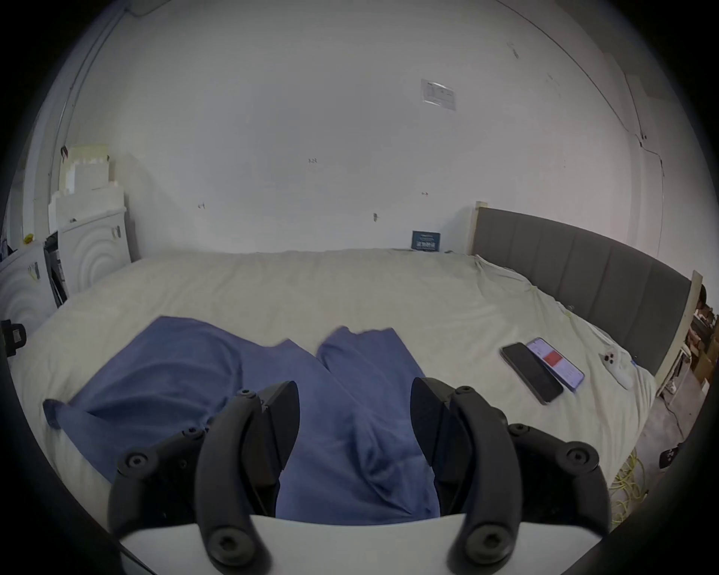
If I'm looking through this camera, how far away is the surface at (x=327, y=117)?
about 84.6 centimetres
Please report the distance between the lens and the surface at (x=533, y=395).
about 27.1 centimetres
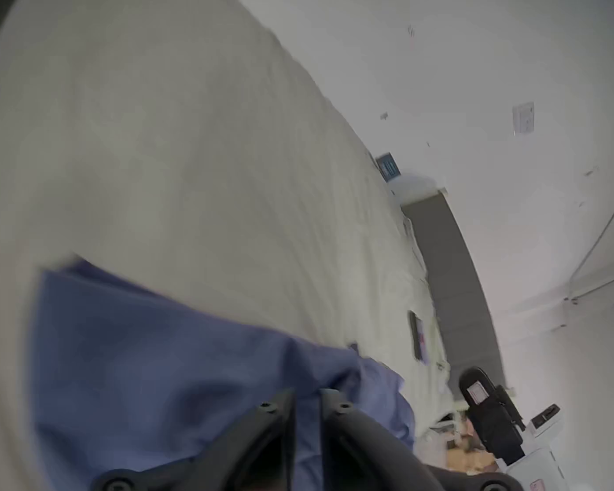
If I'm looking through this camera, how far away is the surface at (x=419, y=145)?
about 119.6 centimetres
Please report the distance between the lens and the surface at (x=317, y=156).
about 48.9 centimetres
